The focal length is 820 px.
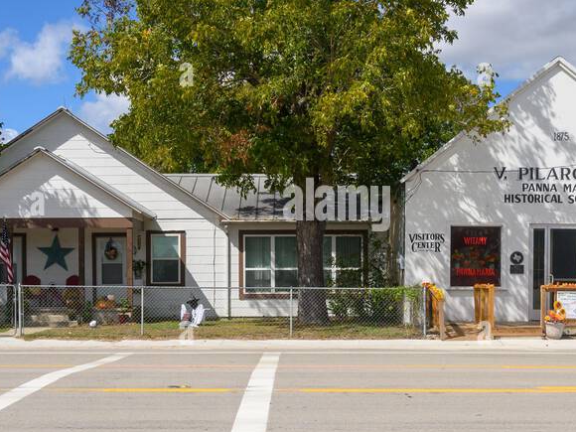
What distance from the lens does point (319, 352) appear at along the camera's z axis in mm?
17039

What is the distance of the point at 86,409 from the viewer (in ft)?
31.9

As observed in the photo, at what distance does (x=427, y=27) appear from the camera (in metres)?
20.6

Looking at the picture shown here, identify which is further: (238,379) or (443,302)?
(443,302)

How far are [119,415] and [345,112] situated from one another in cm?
1127

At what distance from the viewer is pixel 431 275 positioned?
23.0 m

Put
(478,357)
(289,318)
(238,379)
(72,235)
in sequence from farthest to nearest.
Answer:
(72,235), (289,318), (478,357), (238,379)

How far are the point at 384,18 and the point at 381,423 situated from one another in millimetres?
13315

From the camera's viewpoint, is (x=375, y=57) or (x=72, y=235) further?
(x=72, y=235)

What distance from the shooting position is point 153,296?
26.9 metres

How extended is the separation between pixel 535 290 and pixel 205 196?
12.2 meters

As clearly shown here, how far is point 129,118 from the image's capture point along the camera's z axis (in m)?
30.6

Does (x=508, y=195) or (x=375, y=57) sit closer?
(x=375, y=57)

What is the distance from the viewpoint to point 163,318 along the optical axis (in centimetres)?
2654

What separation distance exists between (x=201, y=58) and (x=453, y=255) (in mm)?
8806

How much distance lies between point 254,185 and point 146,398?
17.1 meters

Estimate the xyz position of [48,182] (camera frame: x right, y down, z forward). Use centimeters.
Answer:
(-719, -100, 2519)

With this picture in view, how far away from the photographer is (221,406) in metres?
9.83

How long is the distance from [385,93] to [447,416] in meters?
11.9

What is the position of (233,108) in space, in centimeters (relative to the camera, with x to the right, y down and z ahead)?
(-142, -284, 2202)

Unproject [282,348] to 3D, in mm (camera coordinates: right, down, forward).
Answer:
(-110, 2929, 18039)

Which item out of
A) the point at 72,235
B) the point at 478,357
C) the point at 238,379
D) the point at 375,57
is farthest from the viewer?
the point at 72,235

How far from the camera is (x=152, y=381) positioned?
1204 centimetres
